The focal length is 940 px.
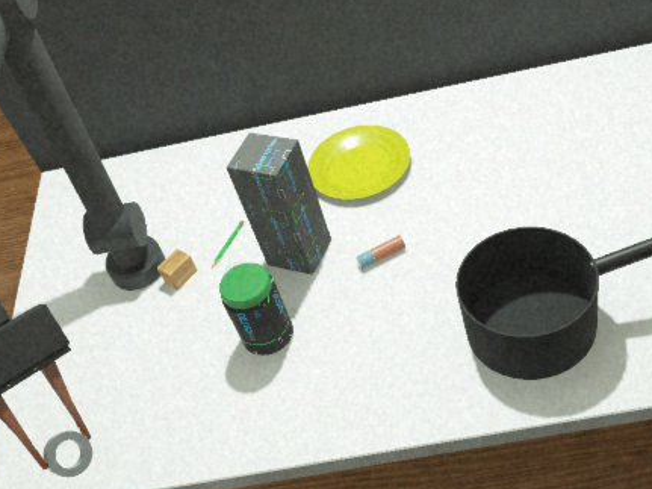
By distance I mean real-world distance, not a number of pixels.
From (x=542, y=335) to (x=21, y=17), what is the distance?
701 mm

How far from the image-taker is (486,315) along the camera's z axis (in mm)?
1214

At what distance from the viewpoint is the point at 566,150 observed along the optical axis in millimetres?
1381

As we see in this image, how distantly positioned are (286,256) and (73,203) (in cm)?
43.5

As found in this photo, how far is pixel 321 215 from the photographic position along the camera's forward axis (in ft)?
4.341

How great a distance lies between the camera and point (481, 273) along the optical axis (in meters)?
1.212

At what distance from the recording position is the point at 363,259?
130.5cm

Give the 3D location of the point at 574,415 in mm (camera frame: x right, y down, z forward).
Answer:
(293, 202, 1096)

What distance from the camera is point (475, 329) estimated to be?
1115 millimetres

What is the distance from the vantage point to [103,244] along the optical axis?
52.25 inches

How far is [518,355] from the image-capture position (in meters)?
1.103

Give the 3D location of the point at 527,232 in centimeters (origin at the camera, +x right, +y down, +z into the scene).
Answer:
(25.4, -1.5, 118.2)

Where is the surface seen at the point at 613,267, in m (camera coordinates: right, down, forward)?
(0.343, 0.027, 1.113)

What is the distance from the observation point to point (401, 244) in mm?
1312
